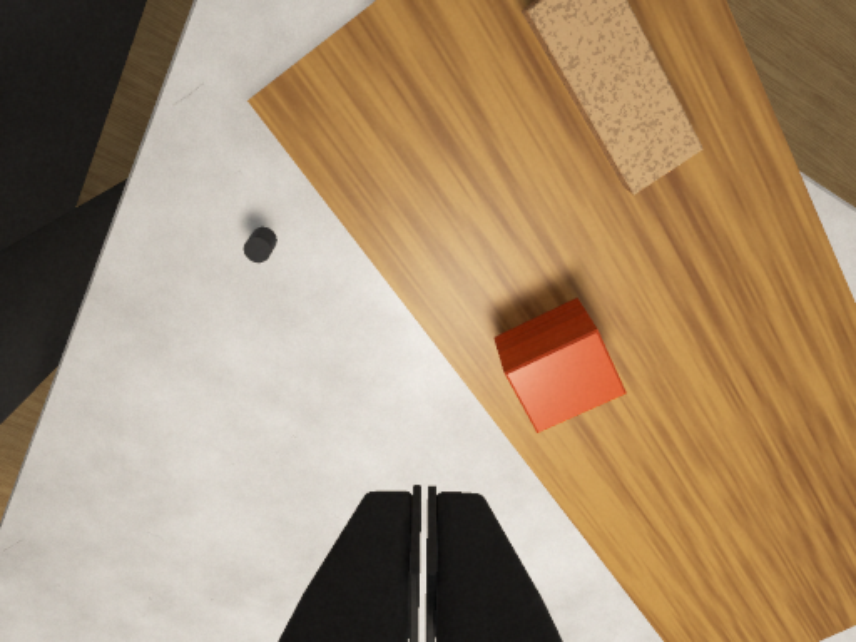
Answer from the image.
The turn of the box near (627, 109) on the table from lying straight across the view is 55°.
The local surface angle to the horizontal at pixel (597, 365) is 0°.
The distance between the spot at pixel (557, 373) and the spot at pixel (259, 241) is 0.169 m.
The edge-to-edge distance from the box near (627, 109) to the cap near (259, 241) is 0.166 m.
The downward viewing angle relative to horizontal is 65°.
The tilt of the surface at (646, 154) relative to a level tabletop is 0°.
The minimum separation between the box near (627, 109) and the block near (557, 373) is 0.065 m.
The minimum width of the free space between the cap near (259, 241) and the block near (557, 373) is 0.134 m.
